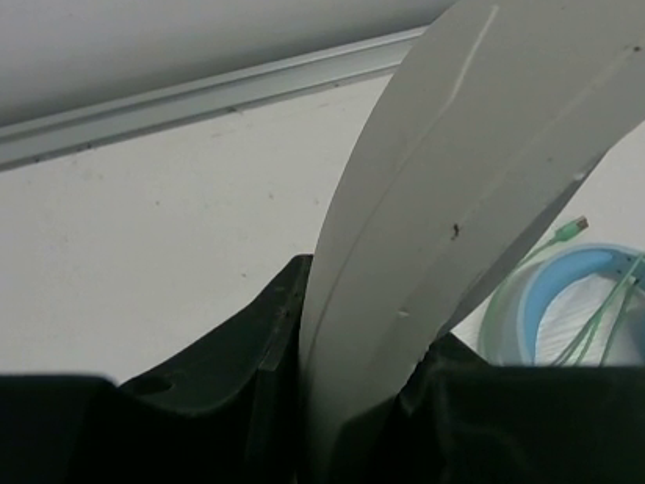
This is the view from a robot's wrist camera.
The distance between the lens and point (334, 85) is 64.0 cm.
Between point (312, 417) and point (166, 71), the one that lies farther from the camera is point (166, 71).
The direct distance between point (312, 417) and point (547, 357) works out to 51.8 cm.
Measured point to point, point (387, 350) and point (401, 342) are 0.2 cm apart.
